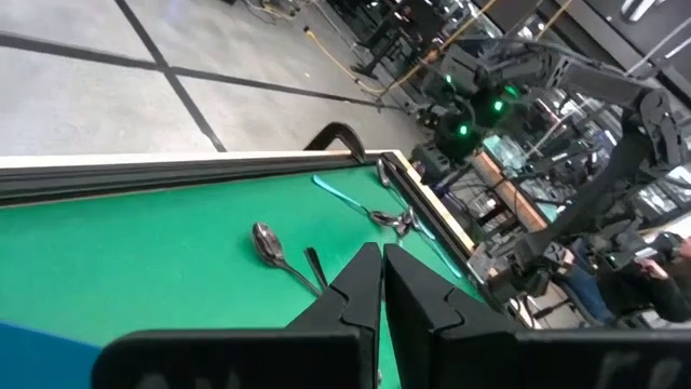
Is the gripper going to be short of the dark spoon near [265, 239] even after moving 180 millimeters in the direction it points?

Yes

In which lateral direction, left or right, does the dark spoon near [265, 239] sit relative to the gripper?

Left

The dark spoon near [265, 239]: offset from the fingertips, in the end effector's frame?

Left by 100 millimeters, down by 112 millimeters, forward by 236 millimeters

